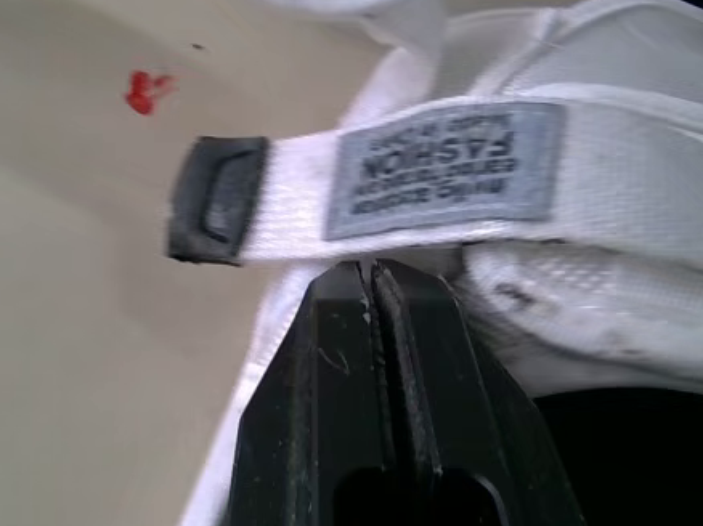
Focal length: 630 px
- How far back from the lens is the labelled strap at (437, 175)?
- 3.4 inches.
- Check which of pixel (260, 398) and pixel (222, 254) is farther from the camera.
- Pixel (222, 254).
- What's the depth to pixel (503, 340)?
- 3.3 inches.
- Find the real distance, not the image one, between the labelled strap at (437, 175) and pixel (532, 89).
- 0.9 inches.
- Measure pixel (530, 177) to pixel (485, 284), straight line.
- 0.6 inches.
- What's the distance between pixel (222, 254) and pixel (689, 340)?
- 2.6 inches.
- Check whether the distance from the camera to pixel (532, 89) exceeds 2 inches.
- Yes.
